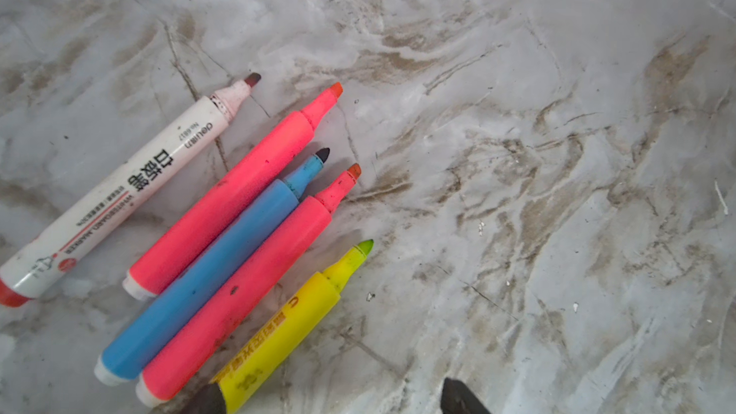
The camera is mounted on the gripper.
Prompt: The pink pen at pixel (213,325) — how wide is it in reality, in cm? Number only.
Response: 1.5

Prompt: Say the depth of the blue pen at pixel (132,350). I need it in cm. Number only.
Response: 12.7

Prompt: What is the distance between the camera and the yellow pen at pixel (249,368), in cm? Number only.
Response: 13.1

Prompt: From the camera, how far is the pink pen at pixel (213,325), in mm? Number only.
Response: 133

